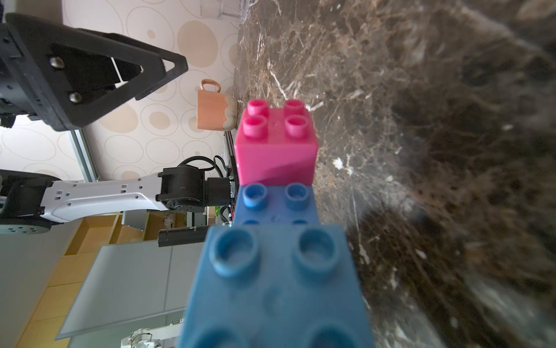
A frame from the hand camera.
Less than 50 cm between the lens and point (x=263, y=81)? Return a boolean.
True
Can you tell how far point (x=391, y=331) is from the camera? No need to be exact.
Along the camera's viewing axis, point (x=391, y=331) is 7 cm out.
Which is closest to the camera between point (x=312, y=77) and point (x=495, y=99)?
In the depth comparison of point (x=312, y=77) and point (x=495, y=99), the closer one is point (x=495, y=99).
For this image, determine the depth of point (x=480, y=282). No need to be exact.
The camera depth at point (x=480, y=282) is 7 cm.
